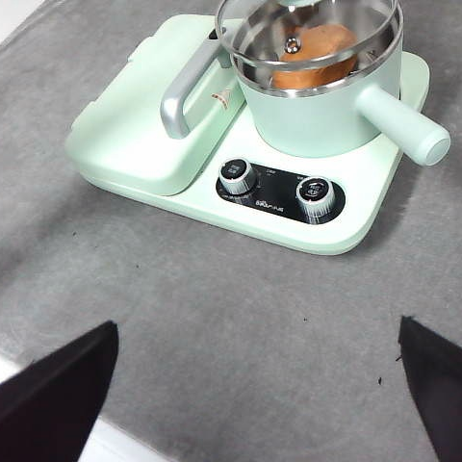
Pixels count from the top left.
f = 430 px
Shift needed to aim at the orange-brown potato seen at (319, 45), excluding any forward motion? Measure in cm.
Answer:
right 5.4 centimetres, then up 8.5 centimetres
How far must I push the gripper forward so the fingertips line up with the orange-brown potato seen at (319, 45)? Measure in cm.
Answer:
31.2 centimetres
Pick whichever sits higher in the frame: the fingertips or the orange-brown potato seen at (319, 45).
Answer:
the orange-brown potato seen at (319, 45)
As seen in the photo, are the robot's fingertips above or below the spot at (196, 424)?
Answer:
above
